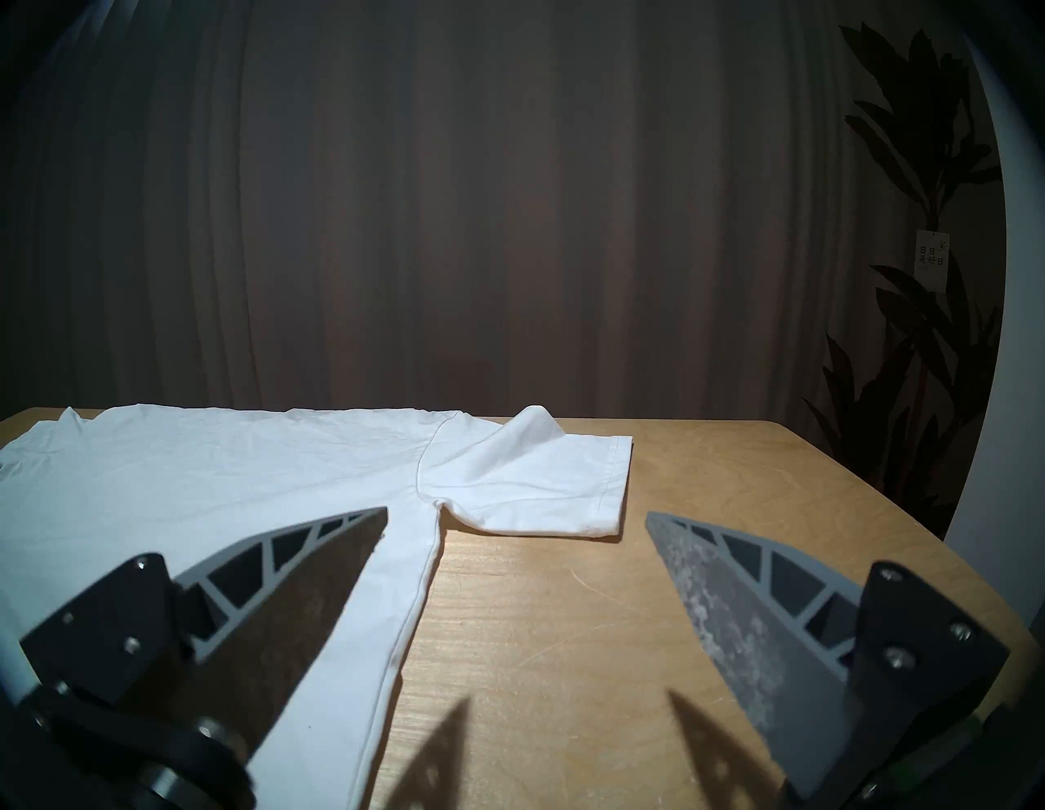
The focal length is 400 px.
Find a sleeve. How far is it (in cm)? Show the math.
Location: (524, 476)
Opposite edges: (421, 457), (625, 483)
Size in the image = sqrt((625 - 421)**2 + (483 - 457)**2) = 206 px
Actual size ~ 17.5 cm
Distance = focal length * actual size / size in the image = 400 * 17.5 / 206 = 34.0 cm
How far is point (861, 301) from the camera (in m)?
0.920
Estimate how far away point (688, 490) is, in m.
0.307
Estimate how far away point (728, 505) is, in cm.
28.5
